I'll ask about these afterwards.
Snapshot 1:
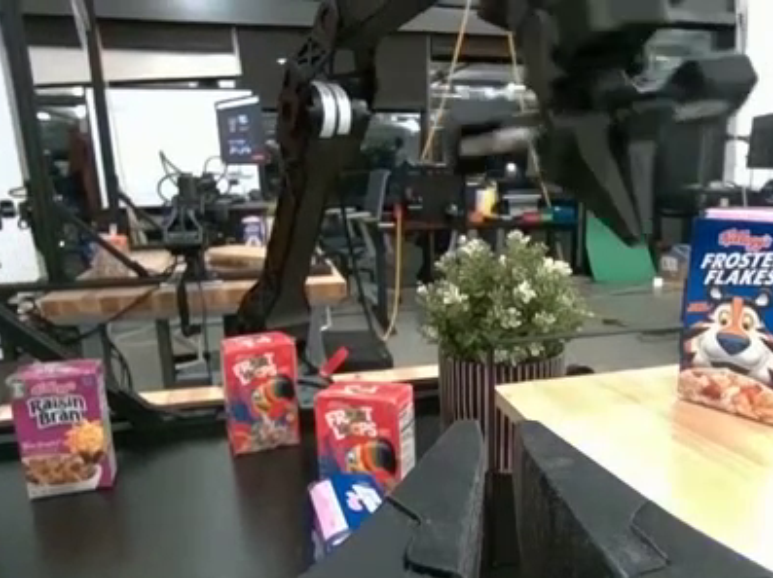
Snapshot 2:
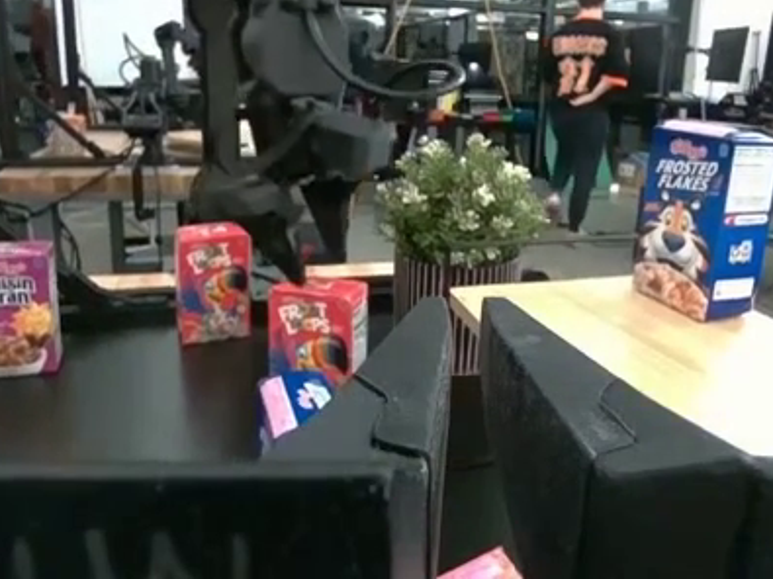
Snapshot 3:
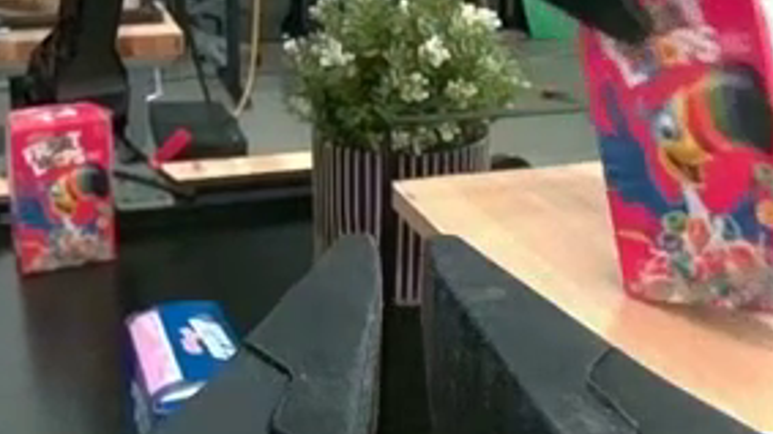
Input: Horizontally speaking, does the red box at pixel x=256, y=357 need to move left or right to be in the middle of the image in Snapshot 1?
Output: Right
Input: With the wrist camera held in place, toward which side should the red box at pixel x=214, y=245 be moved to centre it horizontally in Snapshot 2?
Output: Right
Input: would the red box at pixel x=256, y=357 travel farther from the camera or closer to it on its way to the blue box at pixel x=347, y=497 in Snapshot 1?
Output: Closer
